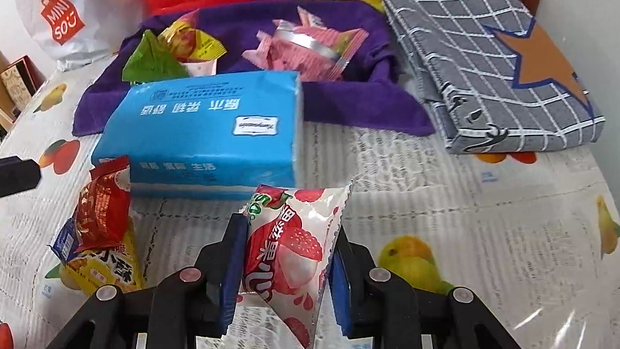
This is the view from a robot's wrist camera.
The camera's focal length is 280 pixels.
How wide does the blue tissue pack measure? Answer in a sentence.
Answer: It measures about 0.092 m.
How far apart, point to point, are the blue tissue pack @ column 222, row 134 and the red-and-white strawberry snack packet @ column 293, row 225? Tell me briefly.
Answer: About 0.084 m.
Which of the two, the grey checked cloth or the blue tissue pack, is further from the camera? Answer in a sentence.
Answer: The grey checked cloth, it's more distant.
